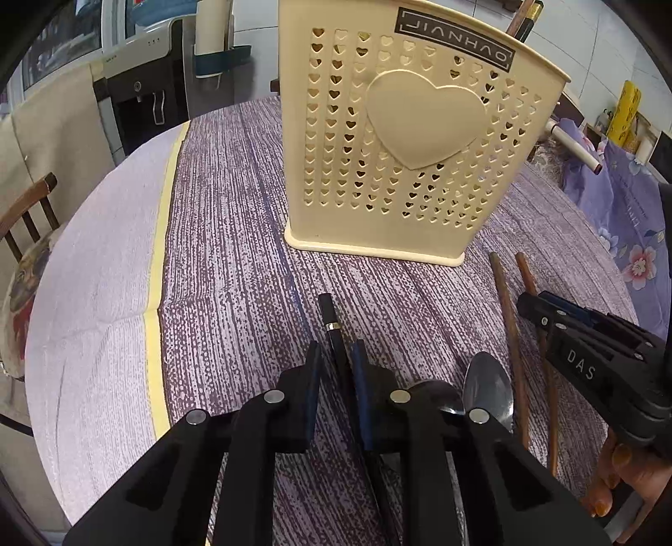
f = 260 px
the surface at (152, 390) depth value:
10.3 centimetres
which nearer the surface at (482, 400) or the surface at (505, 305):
the surface at (482, 400)
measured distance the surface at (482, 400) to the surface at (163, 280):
20.2 centimetres
